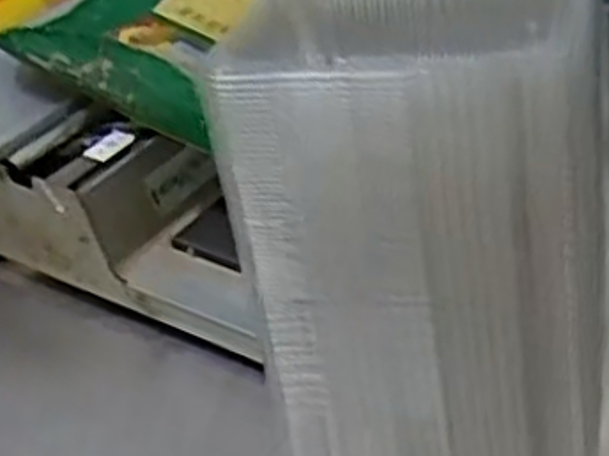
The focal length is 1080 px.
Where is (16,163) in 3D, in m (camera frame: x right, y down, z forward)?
(-0.243, -0.055, 0.928)

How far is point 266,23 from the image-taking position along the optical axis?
2.052 feet

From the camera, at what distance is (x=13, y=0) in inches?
47.09

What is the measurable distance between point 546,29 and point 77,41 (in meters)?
0.45

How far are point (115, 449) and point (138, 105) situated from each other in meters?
0.28

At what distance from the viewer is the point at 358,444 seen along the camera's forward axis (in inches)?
23.68

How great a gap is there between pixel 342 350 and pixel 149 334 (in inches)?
14.27

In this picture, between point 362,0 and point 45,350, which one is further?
point 45,350

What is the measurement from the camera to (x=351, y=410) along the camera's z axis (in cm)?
59.1

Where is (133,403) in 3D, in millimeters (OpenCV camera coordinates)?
(-131, 135, 839)

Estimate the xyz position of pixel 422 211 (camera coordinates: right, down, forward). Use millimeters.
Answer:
(57, -8, 516)

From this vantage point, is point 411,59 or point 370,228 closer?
point 370,228

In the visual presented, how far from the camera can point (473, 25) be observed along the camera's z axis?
24.87 inches

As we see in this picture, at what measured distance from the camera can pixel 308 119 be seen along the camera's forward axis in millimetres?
492

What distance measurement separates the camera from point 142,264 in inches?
35.20

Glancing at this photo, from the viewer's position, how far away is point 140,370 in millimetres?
875

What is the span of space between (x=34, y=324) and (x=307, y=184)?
490 mm

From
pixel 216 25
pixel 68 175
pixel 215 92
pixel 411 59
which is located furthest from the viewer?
pixel 216 25

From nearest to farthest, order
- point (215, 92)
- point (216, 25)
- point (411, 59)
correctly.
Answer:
point (215, 92) < point (411, 59) < point (216, 25)

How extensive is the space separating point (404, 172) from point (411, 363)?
0.385 ft

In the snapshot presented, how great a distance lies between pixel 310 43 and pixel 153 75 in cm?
31.9

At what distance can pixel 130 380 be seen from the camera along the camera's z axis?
2.845 ft

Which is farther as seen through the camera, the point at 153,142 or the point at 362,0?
the point at 153,142
